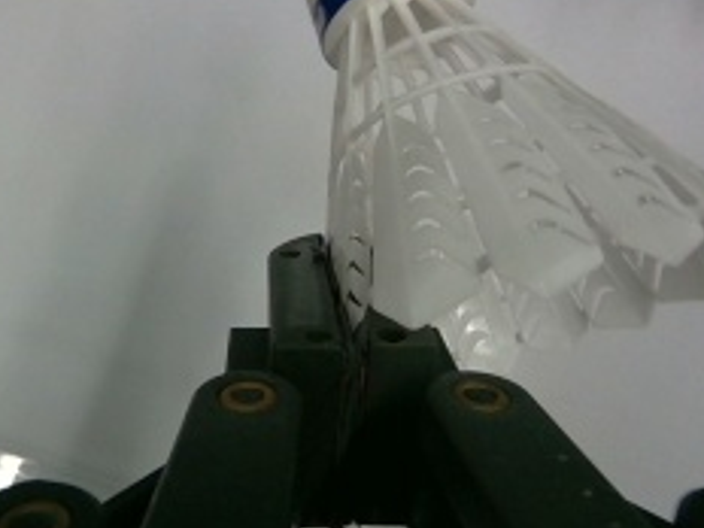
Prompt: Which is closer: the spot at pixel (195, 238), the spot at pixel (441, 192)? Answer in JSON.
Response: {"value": "spot at pixel (441, 192)"}

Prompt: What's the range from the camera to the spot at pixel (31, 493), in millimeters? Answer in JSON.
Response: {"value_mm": 58}

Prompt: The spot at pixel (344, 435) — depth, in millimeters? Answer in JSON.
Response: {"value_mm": 84}

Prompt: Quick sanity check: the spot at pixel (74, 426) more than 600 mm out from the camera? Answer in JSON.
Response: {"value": false}

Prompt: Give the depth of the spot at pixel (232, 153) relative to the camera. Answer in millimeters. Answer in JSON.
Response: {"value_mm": 279}

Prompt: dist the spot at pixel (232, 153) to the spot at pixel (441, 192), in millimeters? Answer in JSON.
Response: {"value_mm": 204}

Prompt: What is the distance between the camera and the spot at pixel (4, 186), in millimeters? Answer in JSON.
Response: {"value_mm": 268}

